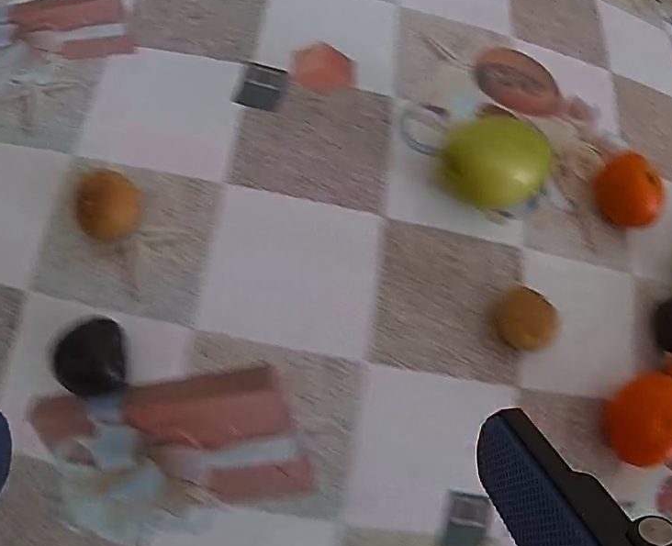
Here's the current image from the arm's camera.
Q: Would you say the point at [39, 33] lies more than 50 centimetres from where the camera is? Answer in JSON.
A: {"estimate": false}
